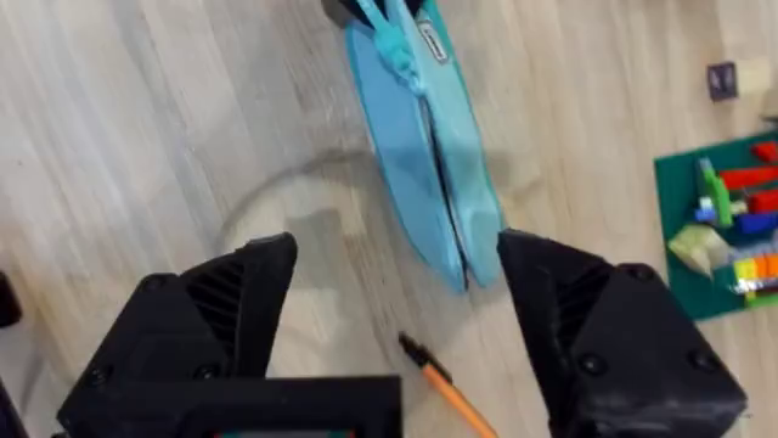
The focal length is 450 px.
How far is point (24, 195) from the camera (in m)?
0.36
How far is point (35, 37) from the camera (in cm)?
33.9
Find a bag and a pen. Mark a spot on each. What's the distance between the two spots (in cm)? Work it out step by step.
Bag: pixel (424, 158), depth: about 29.1 cm
Pen: pixel (444, 383), depth: about 40.3 cm
Difference in the image plane: about 19.2 cm
Depth difference = 40.3 - 29.1 = 11.2 cm
Distance = sqrt(difference in the image plane^2 + depth difference^2) = sqrt(19.2^2 + 11.2^2) = 22.2 cm
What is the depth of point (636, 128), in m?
0.39
